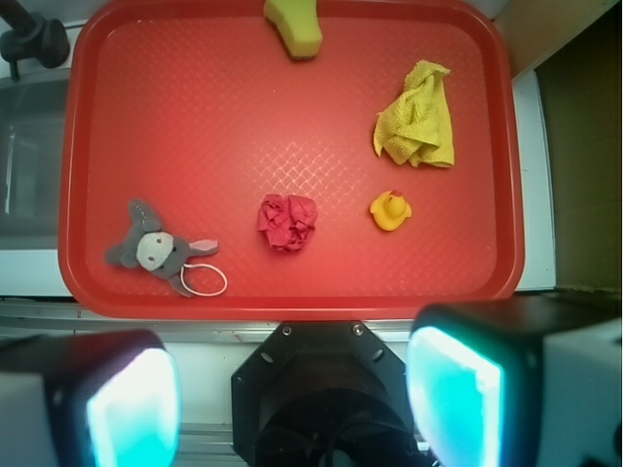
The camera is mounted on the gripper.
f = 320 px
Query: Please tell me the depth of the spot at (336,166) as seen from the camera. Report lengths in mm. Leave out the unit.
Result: 290
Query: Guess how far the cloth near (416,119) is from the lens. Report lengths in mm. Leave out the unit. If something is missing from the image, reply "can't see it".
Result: 255
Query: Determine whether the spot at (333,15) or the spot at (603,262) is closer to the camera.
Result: spot at (603,262)
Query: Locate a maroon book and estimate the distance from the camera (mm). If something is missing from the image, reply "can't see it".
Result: can't see it
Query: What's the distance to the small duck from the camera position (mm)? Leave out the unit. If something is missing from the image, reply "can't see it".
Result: 272
